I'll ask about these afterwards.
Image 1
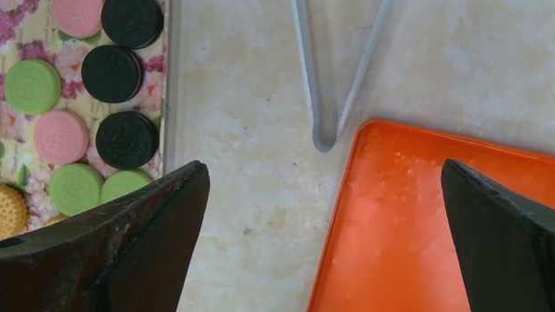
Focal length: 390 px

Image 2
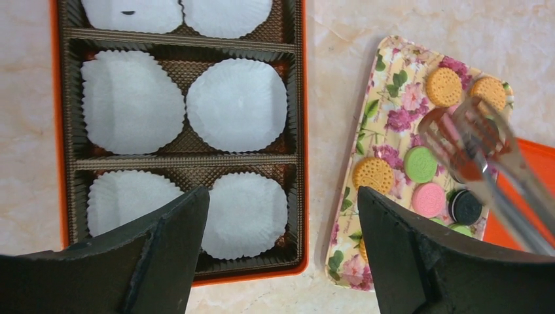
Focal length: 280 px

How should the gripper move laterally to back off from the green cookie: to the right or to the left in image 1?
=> Right.
